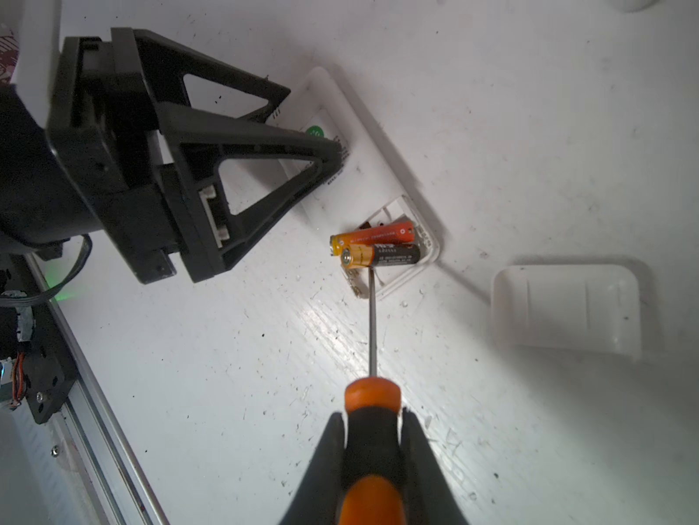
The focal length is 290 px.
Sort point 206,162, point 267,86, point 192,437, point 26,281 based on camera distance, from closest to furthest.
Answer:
point 206,162
point 267,86
point 192,437
point 26,281

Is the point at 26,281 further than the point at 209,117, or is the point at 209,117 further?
the point at 26,281

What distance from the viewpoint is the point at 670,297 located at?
10.9cm

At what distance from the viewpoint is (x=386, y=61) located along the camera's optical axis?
0.168 metres

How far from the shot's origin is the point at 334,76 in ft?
0.604

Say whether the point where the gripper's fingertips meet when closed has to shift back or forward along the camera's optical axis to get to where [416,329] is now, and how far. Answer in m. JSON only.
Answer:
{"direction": "forward", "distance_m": 0.063}

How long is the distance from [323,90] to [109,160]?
0.119m

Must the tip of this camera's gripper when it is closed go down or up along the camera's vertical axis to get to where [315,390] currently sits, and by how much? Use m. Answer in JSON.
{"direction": "down", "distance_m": 0.025}

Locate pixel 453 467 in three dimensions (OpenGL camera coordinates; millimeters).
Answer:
(53, -98, -147)

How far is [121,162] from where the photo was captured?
11.3 cm

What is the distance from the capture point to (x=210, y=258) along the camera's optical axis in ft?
0.442

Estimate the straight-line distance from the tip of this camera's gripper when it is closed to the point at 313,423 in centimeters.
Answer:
10.6

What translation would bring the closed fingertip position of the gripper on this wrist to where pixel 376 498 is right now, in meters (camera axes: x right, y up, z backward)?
(-0.001, 0.003, 0.033)

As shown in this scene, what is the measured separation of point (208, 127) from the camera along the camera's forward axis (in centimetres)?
11.1

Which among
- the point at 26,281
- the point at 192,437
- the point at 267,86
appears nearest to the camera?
the point at 267,86

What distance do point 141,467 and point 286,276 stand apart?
0.211 meters

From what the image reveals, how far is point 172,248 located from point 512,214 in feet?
0.511

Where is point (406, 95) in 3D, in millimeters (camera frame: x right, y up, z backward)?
(32, 88, -162)

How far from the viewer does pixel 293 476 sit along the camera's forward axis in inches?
7.57

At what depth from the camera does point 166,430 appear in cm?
25.0

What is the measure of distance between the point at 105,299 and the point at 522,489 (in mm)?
354

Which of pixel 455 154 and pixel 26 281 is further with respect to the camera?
pixel 26 281

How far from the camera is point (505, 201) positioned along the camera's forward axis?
0.453ft

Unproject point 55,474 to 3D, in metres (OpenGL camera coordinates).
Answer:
(-0.285, -0.193, -0.315)

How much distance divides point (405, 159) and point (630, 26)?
0.110 meters

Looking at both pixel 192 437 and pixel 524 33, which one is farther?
pixel 192 437

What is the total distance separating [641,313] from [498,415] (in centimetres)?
7.5
